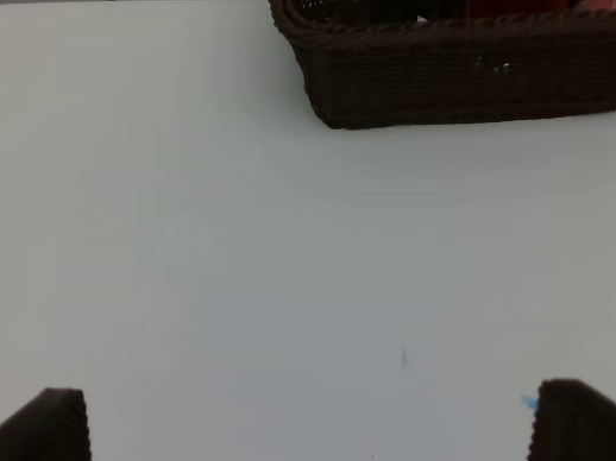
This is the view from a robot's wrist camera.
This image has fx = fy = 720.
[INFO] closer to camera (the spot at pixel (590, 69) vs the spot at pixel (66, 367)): the spot at pixel (66, 367)
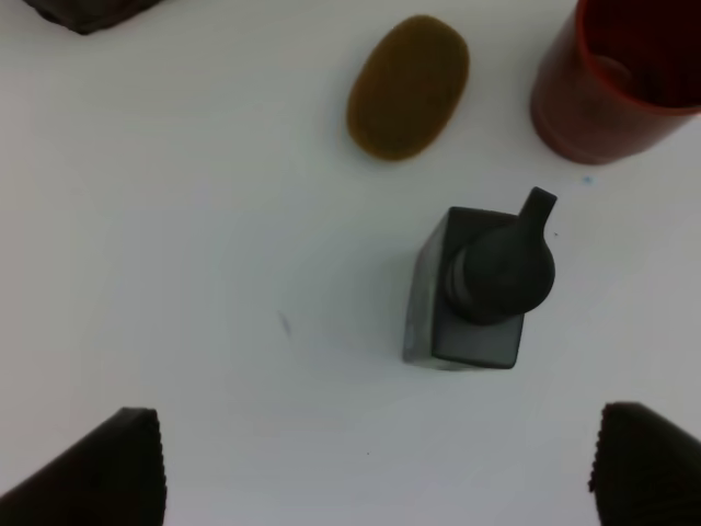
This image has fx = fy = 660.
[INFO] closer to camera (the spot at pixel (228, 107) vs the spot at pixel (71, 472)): the spot at pixel (71, 472)
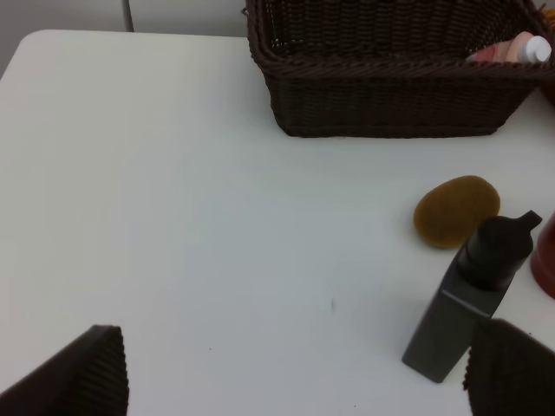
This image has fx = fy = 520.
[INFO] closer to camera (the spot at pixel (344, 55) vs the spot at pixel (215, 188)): the spot at pixel (215, 188)
